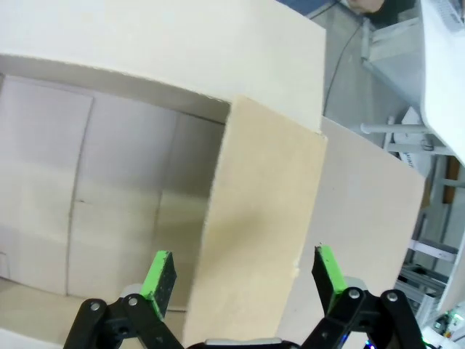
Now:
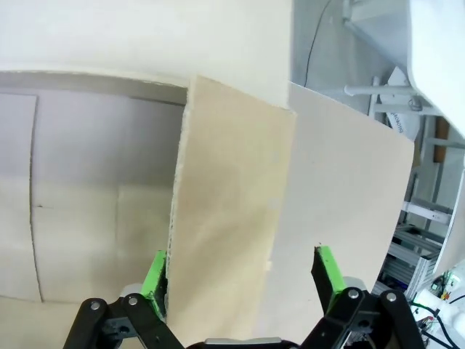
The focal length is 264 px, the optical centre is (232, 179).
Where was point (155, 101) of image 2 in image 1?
[201, 118]
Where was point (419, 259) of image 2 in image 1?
[424, 296]
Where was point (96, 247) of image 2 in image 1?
[130, 247]
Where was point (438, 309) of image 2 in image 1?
[440, 346]
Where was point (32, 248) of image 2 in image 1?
[65, 240]
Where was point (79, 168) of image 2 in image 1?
[125, 170]
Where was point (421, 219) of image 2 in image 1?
[428, 258]
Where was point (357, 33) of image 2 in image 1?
[375, 73]
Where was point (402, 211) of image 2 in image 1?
[409, 249]
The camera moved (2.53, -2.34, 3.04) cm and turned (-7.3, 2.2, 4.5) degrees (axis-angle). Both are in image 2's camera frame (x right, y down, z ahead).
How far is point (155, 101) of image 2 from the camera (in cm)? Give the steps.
Same point in image 1: (201, 118)
Lens distortion: too large to triangulate
Depth by eye ≈ 25.3 cm
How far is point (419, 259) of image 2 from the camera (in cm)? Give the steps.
Same point in image 1: (424, 296)
Lens distortion: too large to triangulate
Depth by eye ≈ 108.7 cm
